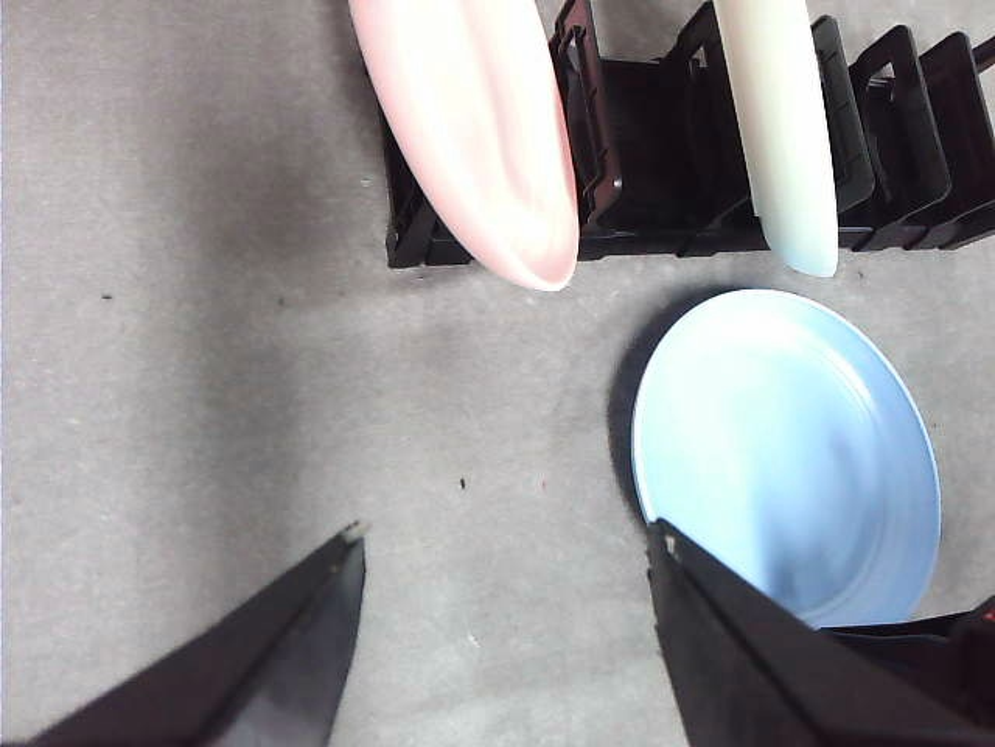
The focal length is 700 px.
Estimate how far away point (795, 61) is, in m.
0.280
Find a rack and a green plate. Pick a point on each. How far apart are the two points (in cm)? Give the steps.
Rack: at (653, 142), depth: about 41.6 cm
Green plate: at (776, 125), depth: about 29.1 cm
Gap across the image: about 4.2 cm
Depth gap = 41.6 - 29.1 = 12.5 cm
Distance = sqrt(gap across the image^2 + depth gap^2) = sqrt(4.2^2 + 12.5^2) = 13.2 cm
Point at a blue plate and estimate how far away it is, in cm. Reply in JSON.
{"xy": [787, 445], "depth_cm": 41.7}
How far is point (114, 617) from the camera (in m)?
0.290
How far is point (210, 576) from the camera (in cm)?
30.4
